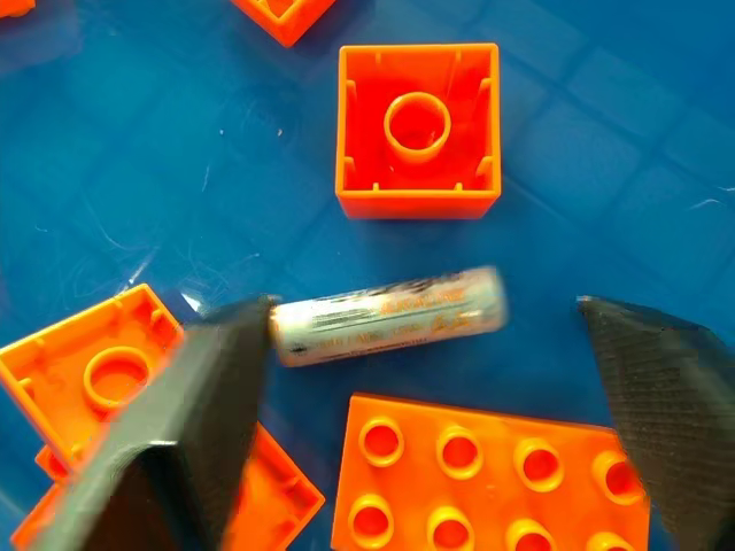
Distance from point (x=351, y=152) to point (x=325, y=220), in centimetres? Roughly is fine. 2 centimetres
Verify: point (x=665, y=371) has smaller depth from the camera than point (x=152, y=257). Yes
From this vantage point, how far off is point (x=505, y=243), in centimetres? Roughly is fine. 11 centimetres
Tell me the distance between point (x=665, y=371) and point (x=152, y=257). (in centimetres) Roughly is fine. 11 centimetres
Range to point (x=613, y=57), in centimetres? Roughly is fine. 12 centimetres
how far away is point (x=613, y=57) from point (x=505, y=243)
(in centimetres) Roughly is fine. 6 centimetres
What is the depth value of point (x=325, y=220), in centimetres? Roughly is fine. 11 centimetres
